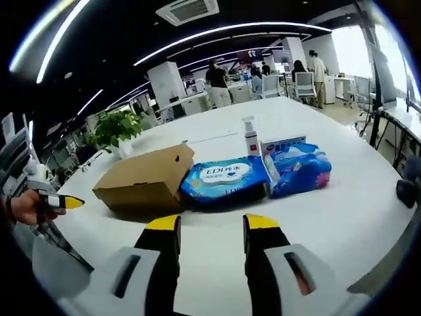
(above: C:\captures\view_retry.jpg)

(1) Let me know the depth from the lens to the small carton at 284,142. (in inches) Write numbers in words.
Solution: eleven inches
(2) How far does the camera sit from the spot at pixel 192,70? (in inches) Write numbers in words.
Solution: two hundred ten inches
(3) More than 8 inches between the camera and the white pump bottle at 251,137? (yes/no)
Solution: yes
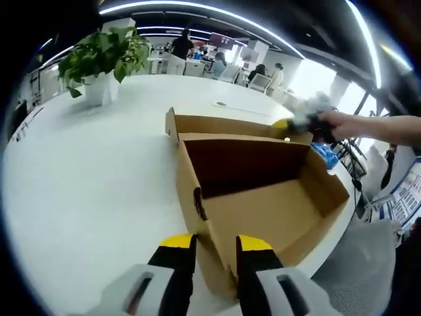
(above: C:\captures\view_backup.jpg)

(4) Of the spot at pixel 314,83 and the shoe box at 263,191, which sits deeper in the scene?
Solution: the spot at pixel 314,83
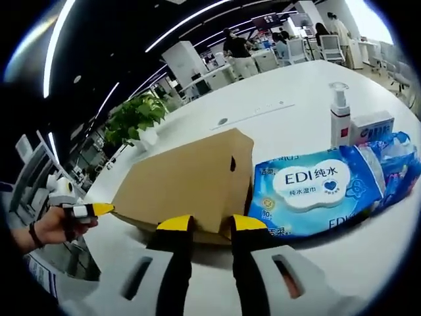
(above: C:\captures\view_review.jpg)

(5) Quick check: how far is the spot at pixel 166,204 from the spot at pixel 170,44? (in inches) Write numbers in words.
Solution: two hundred thirty-eight inches
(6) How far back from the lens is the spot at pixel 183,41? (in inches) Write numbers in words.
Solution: one hundred fifty-four inches
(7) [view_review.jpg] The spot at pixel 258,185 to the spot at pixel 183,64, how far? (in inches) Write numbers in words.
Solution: two hundred twenty-three inches
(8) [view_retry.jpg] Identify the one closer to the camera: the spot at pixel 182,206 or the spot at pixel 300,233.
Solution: the spot at pixel 300,233
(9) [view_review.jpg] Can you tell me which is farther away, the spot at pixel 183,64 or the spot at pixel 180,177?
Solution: the spot at pixel 183,64
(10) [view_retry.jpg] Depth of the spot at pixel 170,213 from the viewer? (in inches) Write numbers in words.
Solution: eleven inches
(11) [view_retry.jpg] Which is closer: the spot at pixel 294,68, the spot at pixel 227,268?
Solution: the spot at pixel 227,268
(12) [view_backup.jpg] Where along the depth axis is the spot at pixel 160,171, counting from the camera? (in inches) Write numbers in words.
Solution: nine inches
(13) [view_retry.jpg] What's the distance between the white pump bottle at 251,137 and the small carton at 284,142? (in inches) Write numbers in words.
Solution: three inches
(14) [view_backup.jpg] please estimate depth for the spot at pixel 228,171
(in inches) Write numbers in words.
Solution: eight inches
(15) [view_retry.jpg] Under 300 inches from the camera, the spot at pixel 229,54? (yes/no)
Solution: yes
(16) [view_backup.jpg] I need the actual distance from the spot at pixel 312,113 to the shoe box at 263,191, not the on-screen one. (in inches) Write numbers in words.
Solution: eight inches
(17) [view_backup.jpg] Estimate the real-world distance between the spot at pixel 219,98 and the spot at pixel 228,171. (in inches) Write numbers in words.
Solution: nineteen inches
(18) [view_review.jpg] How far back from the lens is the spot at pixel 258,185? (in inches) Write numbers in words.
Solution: seven inches
